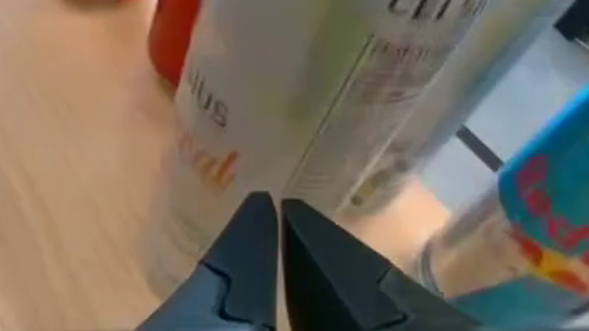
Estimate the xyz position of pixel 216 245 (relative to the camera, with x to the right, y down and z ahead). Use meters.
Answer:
(-0.011, 0.012, 0.080)

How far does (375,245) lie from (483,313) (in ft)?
0.168

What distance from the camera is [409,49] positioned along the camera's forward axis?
0.109m

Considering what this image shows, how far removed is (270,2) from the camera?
10.5cm

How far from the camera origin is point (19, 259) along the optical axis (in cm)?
18.3

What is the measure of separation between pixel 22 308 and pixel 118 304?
31mm

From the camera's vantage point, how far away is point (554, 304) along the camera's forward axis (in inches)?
7.54

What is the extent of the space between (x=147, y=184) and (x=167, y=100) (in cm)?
4.9

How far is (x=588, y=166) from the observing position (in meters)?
0.162

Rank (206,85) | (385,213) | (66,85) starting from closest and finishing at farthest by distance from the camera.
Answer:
(206,85) < (66,85) < (385,213)

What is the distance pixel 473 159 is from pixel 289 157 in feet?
5.779

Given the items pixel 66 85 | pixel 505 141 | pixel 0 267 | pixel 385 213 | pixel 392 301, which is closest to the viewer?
pixel 392 301

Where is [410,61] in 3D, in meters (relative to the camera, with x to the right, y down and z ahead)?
(0.023, -0.021, 0.112)

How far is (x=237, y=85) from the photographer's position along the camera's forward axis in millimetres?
123

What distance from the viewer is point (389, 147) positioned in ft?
0.691

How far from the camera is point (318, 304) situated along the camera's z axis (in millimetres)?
78

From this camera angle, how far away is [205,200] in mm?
155

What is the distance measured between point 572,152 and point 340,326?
0.408ft

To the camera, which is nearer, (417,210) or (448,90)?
(448,90)

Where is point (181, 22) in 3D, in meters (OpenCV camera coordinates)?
(-0.048, -0.060, 0.223)

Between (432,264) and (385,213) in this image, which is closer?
(432,264)

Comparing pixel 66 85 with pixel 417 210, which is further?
pixel 417 210
